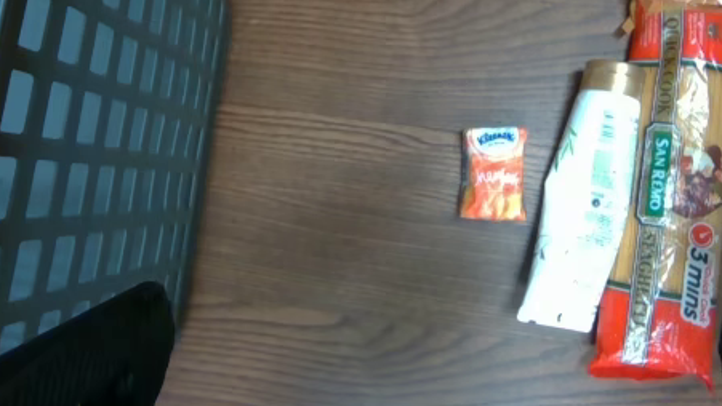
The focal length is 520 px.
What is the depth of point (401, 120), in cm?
44.7
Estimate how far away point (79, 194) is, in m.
0.26
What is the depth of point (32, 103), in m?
0.22
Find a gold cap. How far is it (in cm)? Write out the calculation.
Location: (613, 77)
Endpoints: (584, 72), (643, 83)
Size in the image = sqrt((643 - 584)**2 + (83 - 72)**2) = 60 px
Actual size ~ 4.6 cm
Depth = focal length * actual size / size in the image = 520 * 4.6 / 60 = 39.9 cm
